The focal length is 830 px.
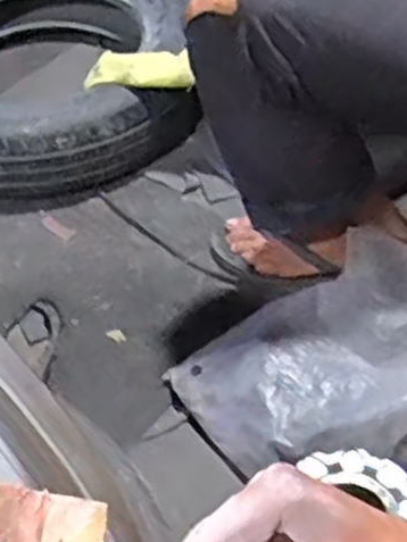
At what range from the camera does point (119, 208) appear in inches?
45.92

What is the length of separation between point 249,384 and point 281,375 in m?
0.036

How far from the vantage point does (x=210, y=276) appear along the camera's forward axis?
1080 millimetres

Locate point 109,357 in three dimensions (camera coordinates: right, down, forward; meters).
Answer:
(-0.114, 0.104, 1.000)

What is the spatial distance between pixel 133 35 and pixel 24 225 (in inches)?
15.26

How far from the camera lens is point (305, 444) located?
858 mm

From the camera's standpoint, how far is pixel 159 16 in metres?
1.224

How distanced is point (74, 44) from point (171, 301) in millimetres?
601

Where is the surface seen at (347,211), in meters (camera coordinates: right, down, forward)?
(0.163, -0.068, 0.953)

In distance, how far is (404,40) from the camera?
743 mm

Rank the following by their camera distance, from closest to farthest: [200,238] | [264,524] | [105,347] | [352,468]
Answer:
1. [264,524]
2. [352,468]
3. [105,347]
4. [200,238]

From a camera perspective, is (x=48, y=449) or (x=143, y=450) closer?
(x=48, y=449)

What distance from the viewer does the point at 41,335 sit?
40.41 inches

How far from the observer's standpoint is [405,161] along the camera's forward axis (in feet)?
3.651

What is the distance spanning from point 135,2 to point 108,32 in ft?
0.326

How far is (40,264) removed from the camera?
1.095 m

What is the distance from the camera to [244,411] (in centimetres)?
89.0

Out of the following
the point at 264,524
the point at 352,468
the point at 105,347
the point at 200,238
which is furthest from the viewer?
the point at 200,238

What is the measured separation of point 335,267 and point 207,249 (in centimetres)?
17.3

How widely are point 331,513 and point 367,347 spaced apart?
24.58 inches

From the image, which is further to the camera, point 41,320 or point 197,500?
point 41,320

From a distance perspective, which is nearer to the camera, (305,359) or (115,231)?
(305,359)

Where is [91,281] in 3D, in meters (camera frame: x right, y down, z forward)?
(-0.147, 0.013, 1.077)
